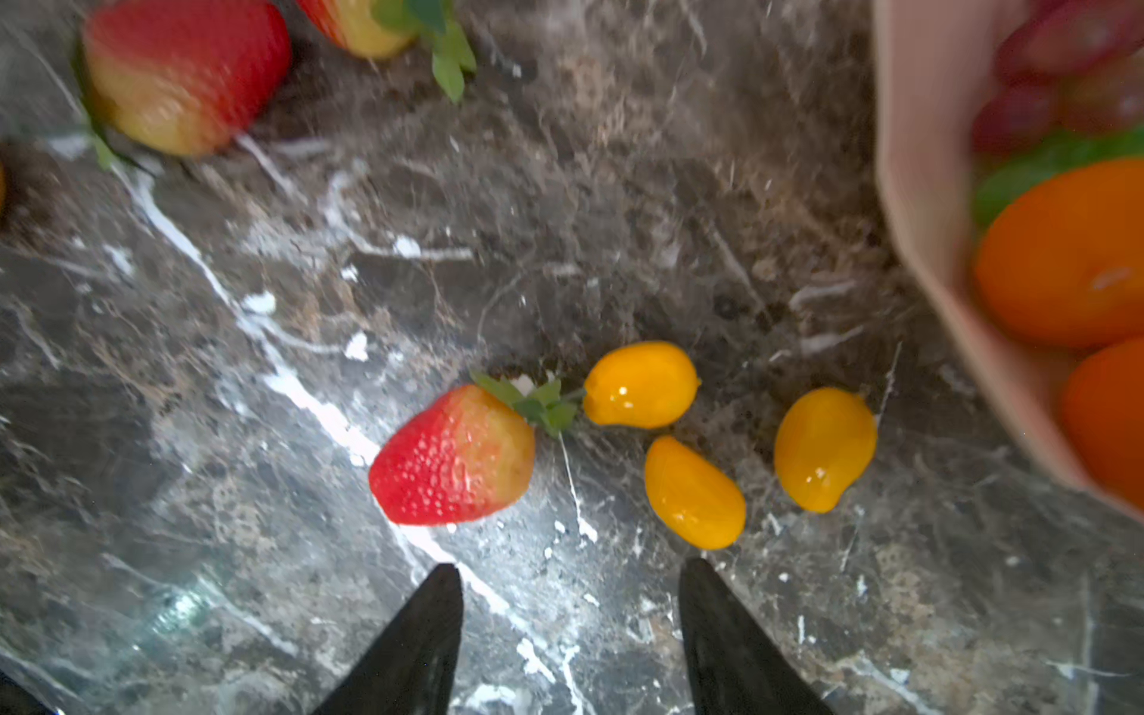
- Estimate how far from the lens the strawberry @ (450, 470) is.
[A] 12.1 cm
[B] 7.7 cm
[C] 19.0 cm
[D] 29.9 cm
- A
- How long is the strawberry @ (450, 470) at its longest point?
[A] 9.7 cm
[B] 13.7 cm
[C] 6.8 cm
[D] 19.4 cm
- C
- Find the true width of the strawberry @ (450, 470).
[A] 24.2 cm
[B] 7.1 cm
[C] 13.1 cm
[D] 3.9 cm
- D
